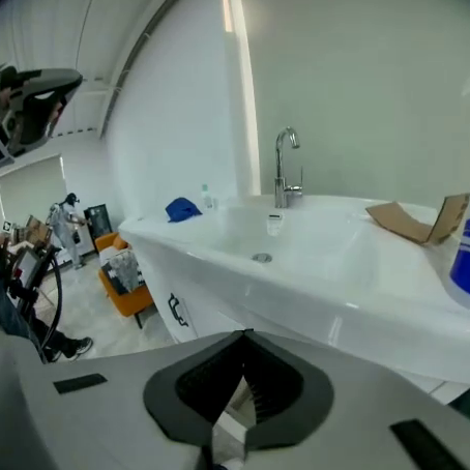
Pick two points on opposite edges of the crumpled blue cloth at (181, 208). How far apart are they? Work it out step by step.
Real size ~ 12.9 cm
Opposite edges: (167, 214), (195, 204)
Size in pixels = sqrt((195 - 167)**2 + (214 - 204)**2) = 30 px
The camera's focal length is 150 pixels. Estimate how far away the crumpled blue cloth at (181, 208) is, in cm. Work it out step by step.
Distance from the camera = focal length * real size / size in pixels = 150 * 12.9 / 30 = 64.5 cm
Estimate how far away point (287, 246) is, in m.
0.515
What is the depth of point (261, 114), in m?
0.651
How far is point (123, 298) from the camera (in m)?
0.863
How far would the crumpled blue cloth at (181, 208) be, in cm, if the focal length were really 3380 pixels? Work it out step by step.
Distance from the camera = focal length * real size / size in pixels = 3380 * 12.9 / 30 = 1453.4 cm
